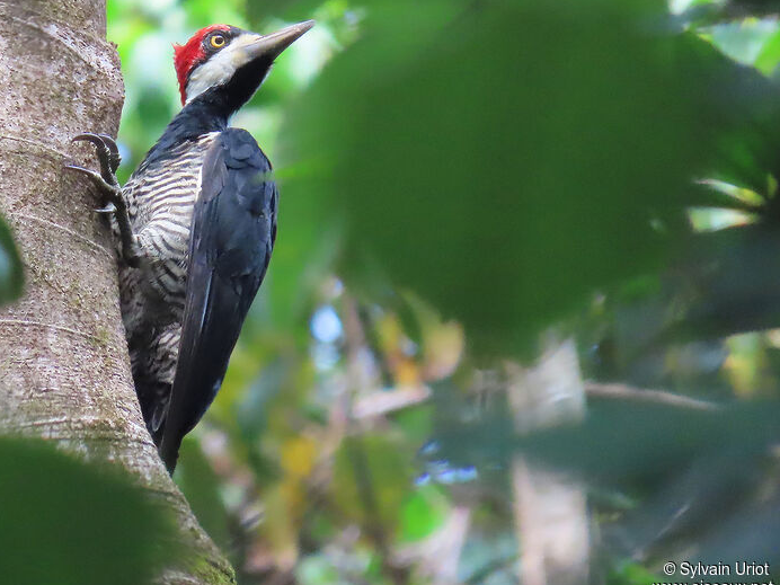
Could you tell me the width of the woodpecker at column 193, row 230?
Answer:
10.3 cm.
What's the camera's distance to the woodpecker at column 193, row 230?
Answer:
94.7 cm.
